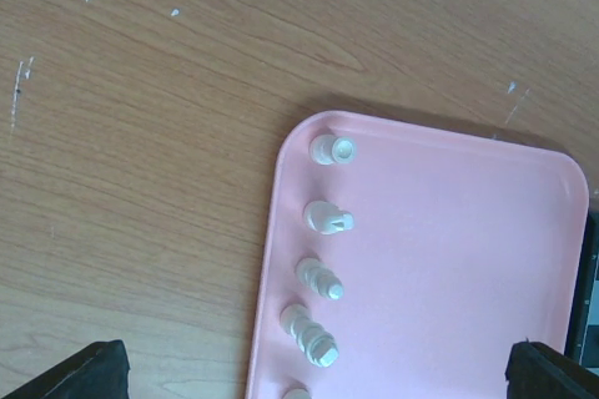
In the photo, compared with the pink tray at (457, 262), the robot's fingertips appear lower.
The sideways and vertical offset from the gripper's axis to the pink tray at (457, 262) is 8.9 cm to the right and 9.9 cm down.
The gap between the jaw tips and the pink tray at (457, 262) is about 23.6 cm.
